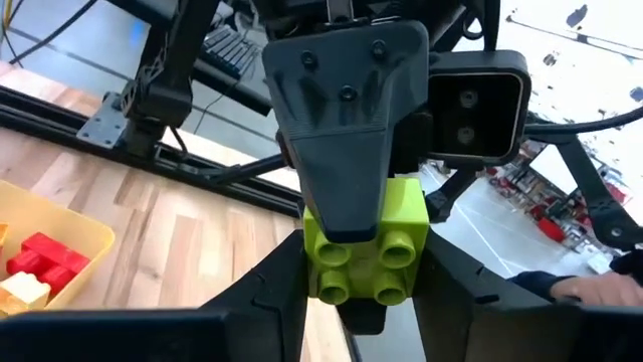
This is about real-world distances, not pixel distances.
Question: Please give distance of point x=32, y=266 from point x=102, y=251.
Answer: 64 mm or so.

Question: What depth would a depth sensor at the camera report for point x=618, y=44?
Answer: Estimated at 3553 mm.

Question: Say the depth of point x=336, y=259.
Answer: The depth is 83 mm.

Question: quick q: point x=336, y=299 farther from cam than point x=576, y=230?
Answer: No

